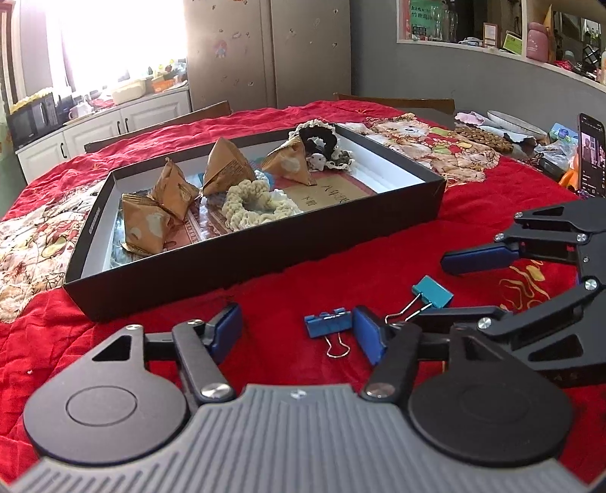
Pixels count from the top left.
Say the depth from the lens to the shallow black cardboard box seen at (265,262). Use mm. ~196 mm
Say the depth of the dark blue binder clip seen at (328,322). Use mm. ~156 mm
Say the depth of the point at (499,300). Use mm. ~164 mm
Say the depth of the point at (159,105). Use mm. ~1464 mm
